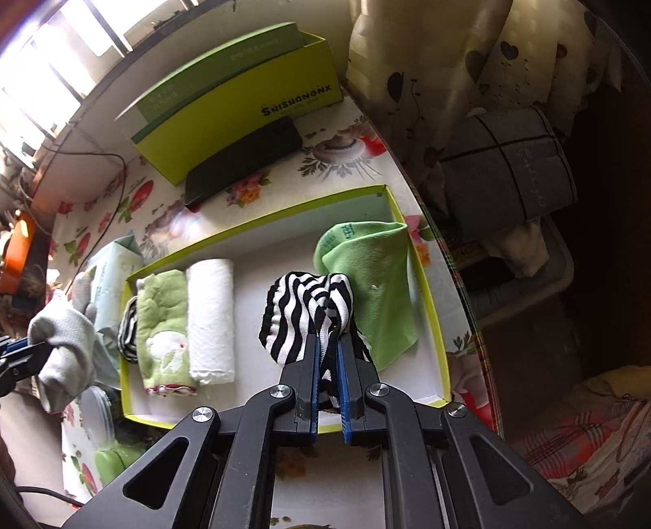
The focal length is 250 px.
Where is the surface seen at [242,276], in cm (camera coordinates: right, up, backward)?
(-7.2, 0.0, -21.0)

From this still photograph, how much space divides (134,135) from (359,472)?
419mm

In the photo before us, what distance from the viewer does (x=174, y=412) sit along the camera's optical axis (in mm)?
181

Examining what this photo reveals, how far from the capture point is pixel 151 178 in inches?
13.77

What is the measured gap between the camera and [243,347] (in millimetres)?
188

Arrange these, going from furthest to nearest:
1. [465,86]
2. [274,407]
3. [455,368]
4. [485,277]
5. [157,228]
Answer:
[485,277] → [157,228] → [465,86] → [455,368] → [274,407]

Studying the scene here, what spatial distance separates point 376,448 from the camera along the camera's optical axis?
14.1 centimetres

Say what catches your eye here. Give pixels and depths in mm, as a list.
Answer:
- box floor (249, 361): 182 mm
- green cloth (374, 277): 146 mm
- white rolled towel (212, 318): 174 mm
- green towel (162, 318): 183 mm
- black-and-white striped sock (301, 313): 124 mm

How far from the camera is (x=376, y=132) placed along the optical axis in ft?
0.783

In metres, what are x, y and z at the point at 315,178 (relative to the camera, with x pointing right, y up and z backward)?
(-0.010, 0.097, -0.235)

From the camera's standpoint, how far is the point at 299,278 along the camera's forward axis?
5.31 inches

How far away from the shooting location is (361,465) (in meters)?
0.139

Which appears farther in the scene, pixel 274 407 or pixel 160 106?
pixel 160 106

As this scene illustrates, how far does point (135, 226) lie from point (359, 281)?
0.368m

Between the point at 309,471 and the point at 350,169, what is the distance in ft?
0.874

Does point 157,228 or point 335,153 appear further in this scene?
point 157,228

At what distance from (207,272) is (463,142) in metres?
0.461

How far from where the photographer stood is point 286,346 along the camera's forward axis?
120 mm
